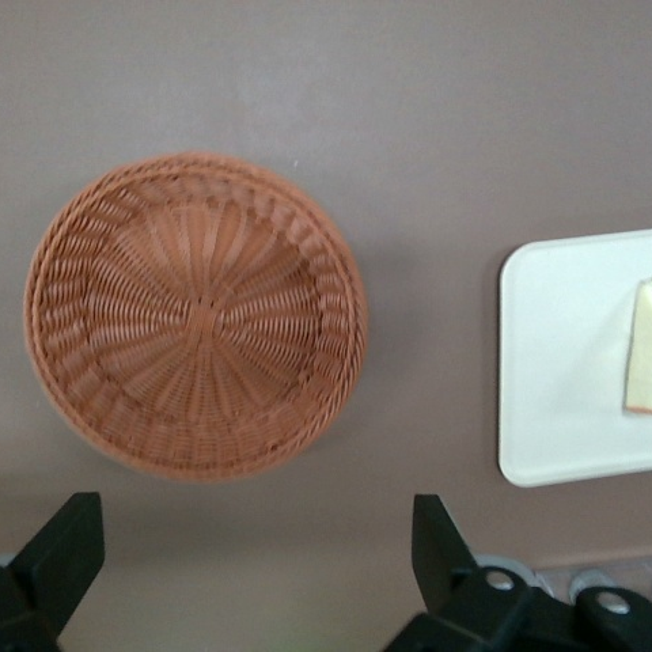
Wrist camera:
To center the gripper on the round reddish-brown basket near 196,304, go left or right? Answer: Looks like left.
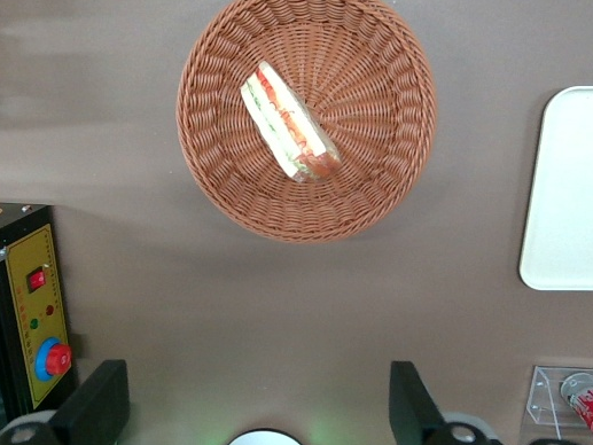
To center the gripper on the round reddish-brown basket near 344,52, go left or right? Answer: Looks like right.
